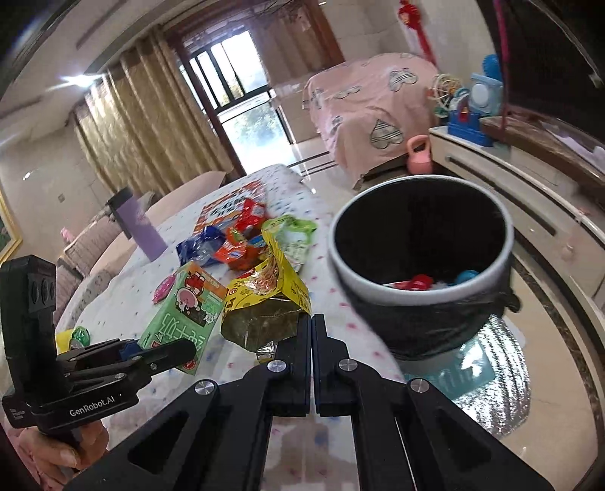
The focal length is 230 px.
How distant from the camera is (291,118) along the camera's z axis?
10.147 feet

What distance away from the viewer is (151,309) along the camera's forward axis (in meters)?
0.33

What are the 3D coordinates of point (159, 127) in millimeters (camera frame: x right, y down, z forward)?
(-1486, -1321, 1713)

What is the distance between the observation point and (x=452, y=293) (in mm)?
146

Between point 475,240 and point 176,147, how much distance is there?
2.51 m

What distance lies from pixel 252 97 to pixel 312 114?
194.8cm

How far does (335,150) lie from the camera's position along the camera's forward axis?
1386 mm

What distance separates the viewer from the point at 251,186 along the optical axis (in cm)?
49.1

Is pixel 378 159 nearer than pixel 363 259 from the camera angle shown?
No

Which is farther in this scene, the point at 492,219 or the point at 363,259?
the point at 363,259

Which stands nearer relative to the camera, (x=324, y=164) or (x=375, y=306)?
(x=375, y=306)

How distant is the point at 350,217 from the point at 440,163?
1174 millimetres

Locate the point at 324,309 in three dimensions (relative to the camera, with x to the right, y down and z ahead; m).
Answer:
(0.015, 0.046, 0.210)

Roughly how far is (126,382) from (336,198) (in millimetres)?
1488

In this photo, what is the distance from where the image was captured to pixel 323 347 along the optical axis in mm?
92

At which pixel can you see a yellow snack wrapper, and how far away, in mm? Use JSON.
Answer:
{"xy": [267, 298], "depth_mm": 115}

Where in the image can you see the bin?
(416, 291)

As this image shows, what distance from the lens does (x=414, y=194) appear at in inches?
11.46

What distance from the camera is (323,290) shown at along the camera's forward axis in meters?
0.23
